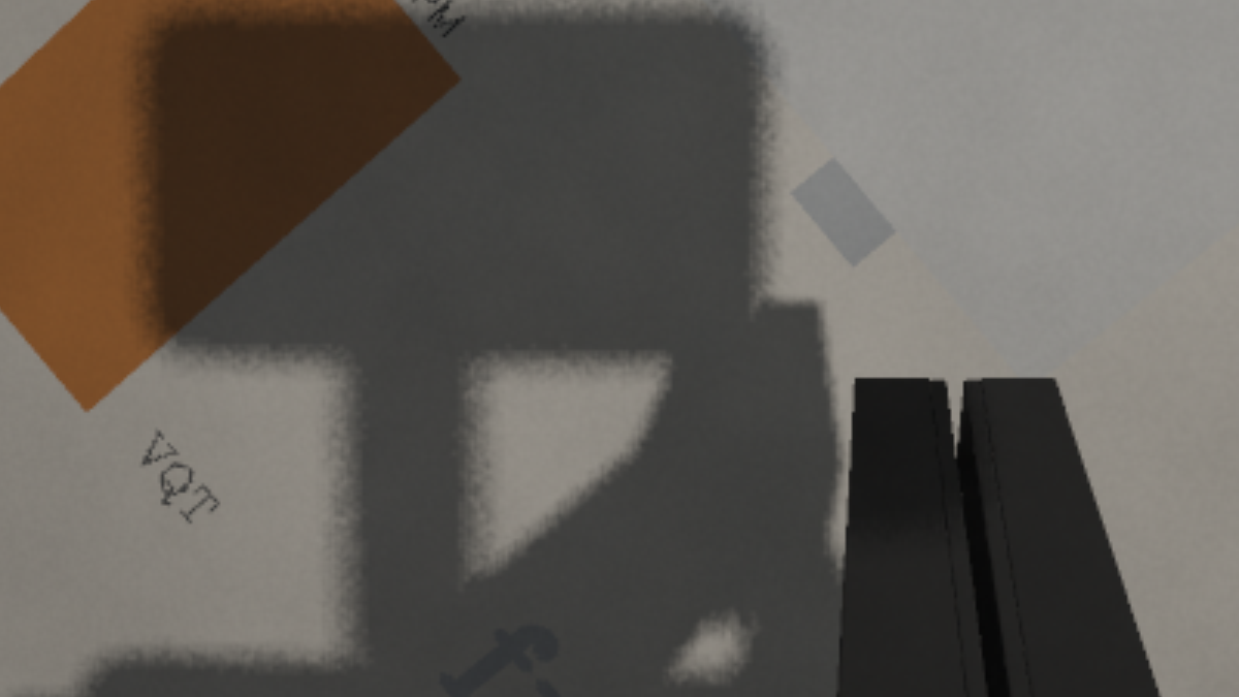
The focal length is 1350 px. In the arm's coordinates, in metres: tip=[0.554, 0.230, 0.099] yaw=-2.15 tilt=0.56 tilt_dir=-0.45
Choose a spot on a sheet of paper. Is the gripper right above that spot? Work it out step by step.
Sheet of paper: at (717, 72)
Spot straight below the gripper: (927, 344)
Offset right in the picture ≈ -0.023 m
Offset up in the picture ≈ 0.029 m
Picture right, in the arm's axes = (cos(yaw), sin(yaw)) = (cos(-2.15), sin(-2.15)) = (-0.547, -0.837)
Picture up, in the arm's axes = (-sin(yaw), cos(yaw)) = (0.837, -0.547)
Move = offset right × picture right + offset up × picture up = -0.023 × (-0.547, -0.837) + 0.029 × (0.837, -0.547) = (0.037, 0.003) m
Goal = tip + move = (0.554, 0.230) + (0.037, 0.003) = (0.591, 0.233) m
Distance to move = √(0.037² + 0.003²) = 0.037 m
Lined up (within 0.02 m)? 0.037 ≥ 0.02, so no
